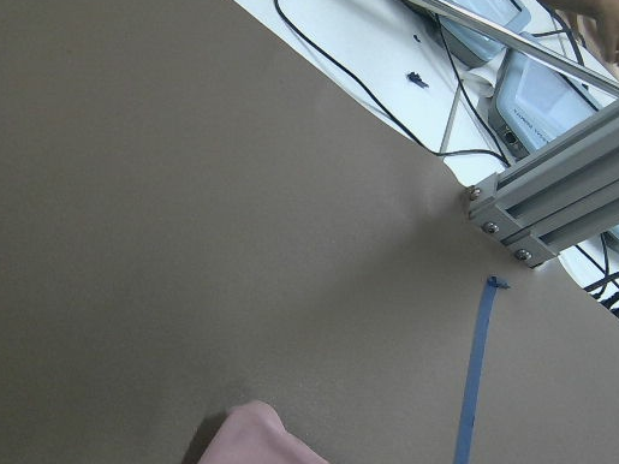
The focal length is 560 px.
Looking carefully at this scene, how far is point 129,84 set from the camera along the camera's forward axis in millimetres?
281

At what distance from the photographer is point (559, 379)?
0.37 m

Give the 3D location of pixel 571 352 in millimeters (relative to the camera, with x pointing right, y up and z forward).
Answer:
(182, -84, 388)

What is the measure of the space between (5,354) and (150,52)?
17.4cm

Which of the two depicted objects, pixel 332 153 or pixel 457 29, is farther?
pixel 457 29

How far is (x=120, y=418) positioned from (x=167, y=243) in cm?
8.0

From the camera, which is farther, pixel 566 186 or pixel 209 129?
pixel 566 186

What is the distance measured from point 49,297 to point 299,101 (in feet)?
0.64

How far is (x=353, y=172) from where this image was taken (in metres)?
0.34

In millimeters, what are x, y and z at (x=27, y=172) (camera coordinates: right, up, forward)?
(-117, 25, 231)

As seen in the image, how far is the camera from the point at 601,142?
312 mm

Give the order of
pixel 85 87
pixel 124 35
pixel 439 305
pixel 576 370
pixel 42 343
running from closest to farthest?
1. pixel 42 343
2. pixel 85 87
3. pixel 124 35
4. pixel 439 305
5. pixel 576 370

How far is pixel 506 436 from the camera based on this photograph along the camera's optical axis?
0.32 metres

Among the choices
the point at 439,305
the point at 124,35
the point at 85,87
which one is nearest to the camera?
the point at 85,87

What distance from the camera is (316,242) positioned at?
30.3 centimetres

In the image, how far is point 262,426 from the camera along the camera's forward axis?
237 mm

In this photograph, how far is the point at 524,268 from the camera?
39.7 cm

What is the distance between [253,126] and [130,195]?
90mm

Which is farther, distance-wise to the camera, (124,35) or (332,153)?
(332,153)

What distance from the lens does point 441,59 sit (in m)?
0.69

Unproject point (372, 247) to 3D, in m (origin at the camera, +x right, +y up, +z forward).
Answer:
(0.036, -0.009, 0.325)

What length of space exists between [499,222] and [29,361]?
0.29 m

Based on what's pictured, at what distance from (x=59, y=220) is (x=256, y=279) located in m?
0.09
